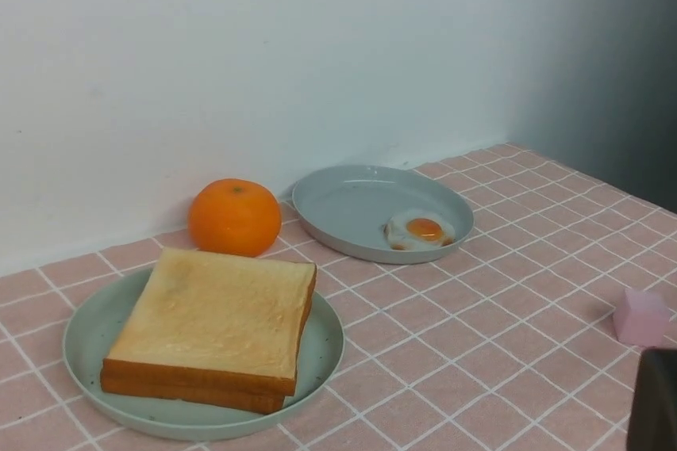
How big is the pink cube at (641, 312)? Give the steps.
True size ≈ 5.0 cm
Opposite edges: (636, 344), (645, 291)
Apparent size = sqrt((645 - 636)^2 + (344 - 291)^2) = 54 px
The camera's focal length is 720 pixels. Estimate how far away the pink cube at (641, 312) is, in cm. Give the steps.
Distance from the camera = focal length * true size / apparent size = 720 * 5.0 / 54 = 66.7 cm
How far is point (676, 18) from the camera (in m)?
1.247
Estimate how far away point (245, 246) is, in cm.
63.8
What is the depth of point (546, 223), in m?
0.877
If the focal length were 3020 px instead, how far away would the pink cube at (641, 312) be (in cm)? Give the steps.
Distance from the camera = focal length * true size / apparent size = 3020 * 5.0 / 54 = 279.6 cm
